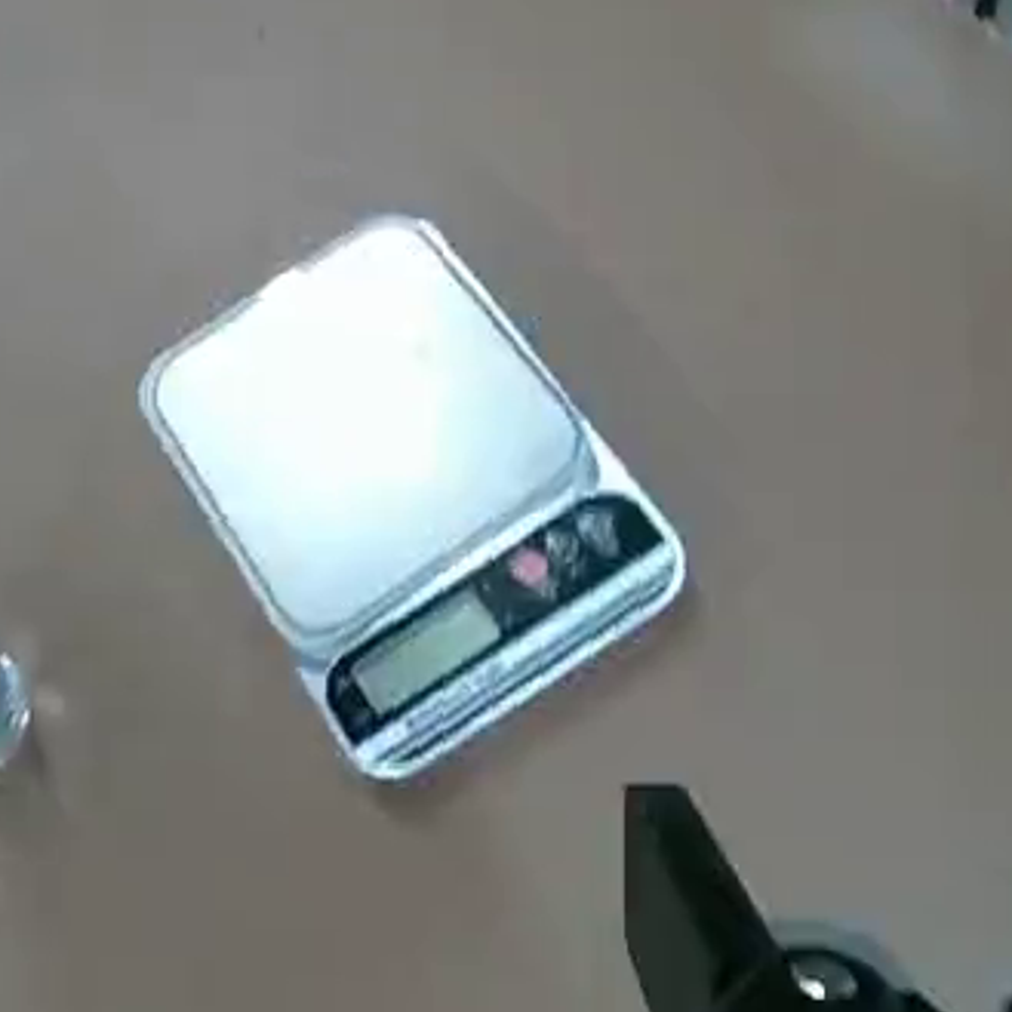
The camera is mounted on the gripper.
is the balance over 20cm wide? no
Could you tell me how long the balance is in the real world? 19.8cm or so.
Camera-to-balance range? 44.2cm or so.
